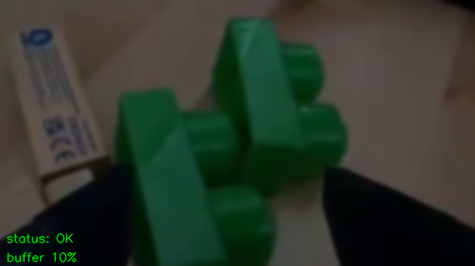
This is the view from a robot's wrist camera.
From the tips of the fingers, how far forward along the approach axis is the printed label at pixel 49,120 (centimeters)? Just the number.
6
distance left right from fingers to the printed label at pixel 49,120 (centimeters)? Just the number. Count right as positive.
-6
